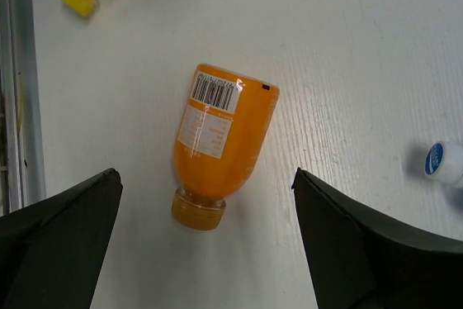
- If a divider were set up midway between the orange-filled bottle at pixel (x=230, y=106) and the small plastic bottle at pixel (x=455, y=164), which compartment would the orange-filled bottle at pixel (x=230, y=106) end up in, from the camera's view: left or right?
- left
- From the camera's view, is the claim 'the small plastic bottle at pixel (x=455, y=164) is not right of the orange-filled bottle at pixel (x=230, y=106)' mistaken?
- yes
